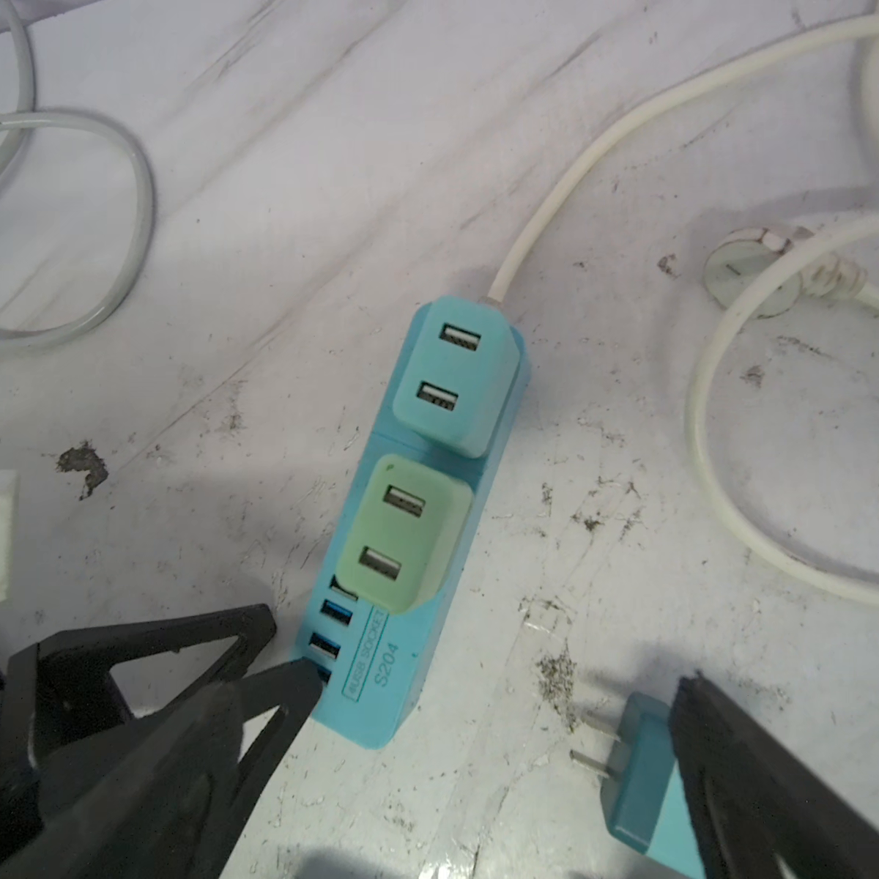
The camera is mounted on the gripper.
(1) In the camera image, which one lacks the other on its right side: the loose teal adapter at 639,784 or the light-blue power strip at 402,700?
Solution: the loose teal adapter
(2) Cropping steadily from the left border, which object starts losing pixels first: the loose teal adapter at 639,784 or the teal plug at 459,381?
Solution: the teal plug
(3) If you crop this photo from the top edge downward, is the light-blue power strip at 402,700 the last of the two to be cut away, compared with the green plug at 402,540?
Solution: yes
